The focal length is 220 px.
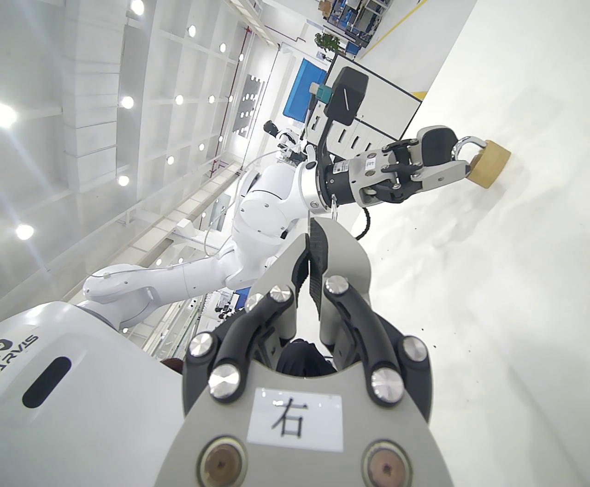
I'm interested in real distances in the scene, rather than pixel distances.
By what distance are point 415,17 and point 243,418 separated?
4216 mm

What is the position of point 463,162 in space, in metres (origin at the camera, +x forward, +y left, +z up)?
(0.223, -0.174, 0.074)

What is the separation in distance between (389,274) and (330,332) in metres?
0.311

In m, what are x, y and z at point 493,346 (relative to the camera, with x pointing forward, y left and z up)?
(0.179, -0.170, -0.097)

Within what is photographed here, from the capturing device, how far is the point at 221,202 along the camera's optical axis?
5728mm

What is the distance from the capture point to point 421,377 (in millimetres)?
63

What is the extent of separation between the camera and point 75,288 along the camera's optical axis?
3502 millimetres

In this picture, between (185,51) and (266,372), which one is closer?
(266,372)

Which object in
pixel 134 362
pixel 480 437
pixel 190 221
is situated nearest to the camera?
pixel 480 437

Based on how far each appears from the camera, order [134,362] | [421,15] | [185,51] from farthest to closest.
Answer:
1. [185,51]
2. [421,15]
3. [134,362]

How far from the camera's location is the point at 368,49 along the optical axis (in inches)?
182.60

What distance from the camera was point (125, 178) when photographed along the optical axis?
370.4cm

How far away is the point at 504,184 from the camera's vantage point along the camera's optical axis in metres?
0.220

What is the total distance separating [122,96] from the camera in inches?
119.80

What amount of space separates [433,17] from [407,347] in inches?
137.10

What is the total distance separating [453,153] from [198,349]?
28.2 cm

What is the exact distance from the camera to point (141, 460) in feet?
0.845

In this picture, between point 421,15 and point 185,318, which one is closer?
point 421,15

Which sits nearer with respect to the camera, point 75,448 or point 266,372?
point 266,372

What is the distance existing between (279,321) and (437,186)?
0.232m

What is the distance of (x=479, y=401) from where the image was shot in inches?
6.79

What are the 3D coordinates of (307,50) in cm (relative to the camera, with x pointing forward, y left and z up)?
(509.5, -28.7, 434.4)

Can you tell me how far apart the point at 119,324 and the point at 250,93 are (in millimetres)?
6264
